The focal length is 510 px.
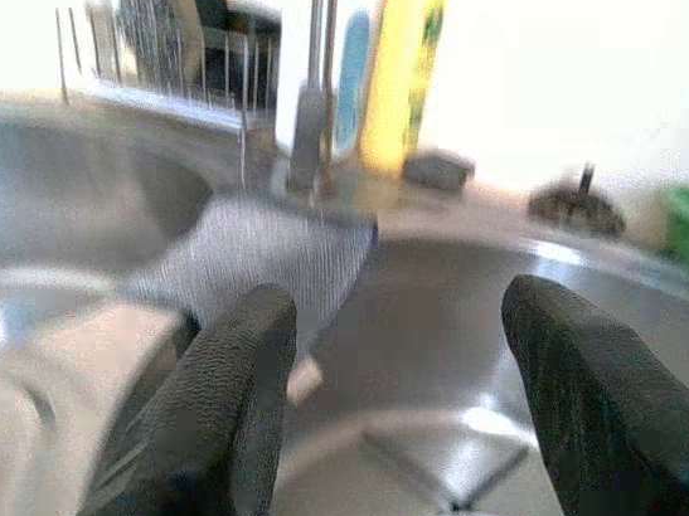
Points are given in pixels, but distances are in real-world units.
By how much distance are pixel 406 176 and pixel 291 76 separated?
0.124 m

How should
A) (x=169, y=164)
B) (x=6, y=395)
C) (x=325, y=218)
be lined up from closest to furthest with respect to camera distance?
(x=6, y=395), (x=325, y=218), (x=169, y=164)

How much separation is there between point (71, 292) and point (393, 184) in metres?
0.323

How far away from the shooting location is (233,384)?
0.213ft

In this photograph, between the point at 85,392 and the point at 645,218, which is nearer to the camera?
the point at 85,392

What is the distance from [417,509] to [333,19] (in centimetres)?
33.4

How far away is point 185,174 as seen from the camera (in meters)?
0.411

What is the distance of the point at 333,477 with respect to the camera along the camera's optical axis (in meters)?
0.353

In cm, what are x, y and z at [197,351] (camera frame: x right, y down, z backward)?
(-2.1, 1.3, -7.3)

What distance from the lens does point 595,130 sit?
1.357 ft

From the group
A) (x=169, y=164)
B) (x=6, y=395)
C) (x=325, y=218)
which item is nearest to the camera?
(x=6, y=395)

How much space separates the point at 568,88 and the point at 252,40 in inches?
10.38

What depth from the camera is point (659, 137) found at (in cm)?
40.1

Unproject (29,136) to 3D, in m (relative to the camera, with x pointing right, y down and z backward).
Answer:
(-0.281, -0.108, -0.463)

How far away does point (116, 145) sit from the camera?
45.2 centimetres

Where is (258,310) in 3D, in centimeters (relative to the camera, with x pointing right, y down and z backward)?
(-1.5, 0.9, -8.8)

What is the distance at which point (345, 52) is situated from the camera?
0.390 meters

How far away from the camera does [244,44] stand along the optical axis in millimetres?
430

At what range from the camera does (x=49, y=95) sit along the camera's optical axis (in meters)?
0.501

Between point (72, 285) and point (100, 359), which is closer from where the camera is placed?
point (100, 359)

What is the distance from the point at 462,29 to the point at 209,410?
42.8cm

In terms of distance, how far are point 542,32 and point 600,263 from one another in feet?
0.626

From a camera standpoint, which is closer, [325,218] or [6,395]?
[6,395]
